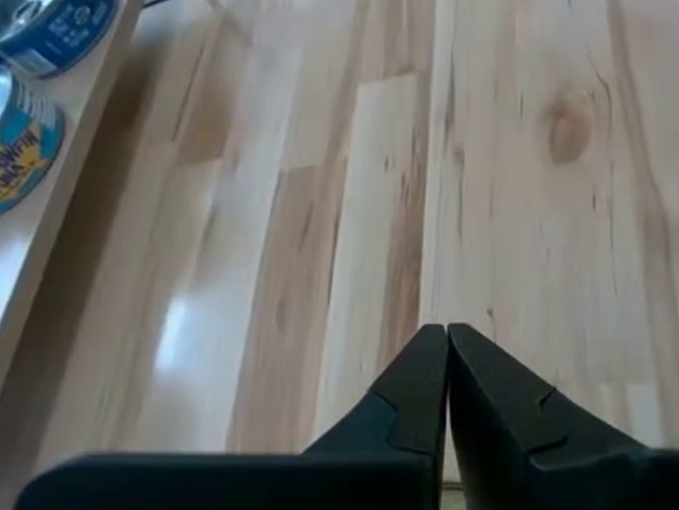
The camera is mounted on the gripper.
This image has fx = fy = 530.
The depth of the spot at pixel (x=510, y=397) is 6.9 centimeters.
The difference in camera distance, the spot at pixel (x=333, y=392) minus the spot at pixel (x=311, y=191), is -5.4 centimeters.
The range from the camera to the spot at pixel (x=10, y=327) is 28.4 centimeters.
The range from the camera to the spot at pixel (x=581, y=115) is 22.0 centimeters.
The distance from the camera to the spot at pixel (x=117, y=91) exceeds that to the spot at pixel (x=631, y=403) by 25.1 centimeters.
